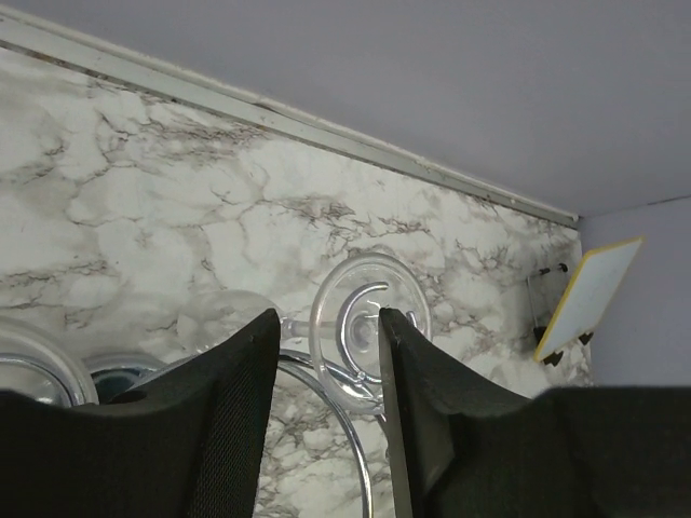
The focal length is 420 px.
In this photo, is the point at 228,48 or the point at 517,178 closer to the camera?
the point at 228,48

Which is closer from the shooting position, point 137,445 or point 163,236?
point 137,445

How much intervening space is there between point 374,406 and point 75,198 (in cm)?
31.0

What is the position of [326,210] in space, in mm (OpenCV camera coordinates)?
(-27, -64, 506)

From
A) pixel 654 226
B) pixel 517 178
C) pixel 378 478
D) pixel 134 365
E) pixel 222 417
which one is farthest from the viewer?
pixel 654 226

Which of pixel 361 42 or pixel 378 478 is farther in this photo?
pixel 378 478

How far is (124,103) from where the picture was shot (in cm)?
37.8

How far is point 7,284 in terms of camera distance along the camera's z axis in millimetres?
310

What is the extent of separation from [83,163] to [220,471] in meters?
0.362

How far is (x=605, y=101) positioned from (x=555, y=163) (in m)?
0.192

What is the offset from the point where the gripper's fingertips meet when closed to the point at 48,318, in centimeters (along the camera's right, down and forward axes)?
(-22.6, 2.3, 17.4)

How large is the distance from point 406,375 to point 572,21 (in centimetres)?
39.8

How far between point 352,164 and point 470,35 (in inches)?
8.31

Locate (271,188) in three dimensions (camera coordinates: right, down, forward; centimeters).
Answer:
(-8.5, -8.4, 46.3)

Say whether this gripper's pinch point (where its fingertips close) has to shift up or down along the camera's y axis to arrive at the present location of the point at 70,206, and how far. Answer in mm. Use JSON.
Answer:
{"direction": "up", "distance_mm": 66}

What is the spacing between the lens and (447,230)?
64.8cm

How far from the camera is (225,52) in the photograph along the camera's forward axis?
0.399 meters

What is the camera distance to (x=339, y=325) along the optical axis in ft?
0.587

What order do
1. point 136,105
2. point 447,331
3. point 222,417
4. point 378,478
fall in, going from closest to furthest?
point 222,417
point 136,105
point 378,478
point 447,331

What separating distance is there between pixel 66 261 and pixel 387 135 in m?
0.405

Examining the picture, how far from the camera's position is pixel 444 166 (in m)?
0.670

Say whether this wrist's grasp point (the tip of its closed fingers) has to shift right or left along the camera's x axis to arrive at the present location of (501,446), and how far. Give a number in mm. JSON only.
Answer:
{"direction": "right", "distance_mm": 22}

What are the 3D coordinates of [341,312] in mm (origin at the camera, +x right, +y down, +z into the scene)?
(-3, 20, 180)

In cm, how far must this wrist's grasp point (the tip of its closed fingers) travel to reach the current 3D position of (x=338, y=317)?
3.0

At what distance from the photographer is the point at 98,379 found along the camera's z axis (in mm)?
322

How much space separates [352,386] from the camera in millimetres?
177

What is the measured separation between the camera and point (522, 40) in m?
0.383
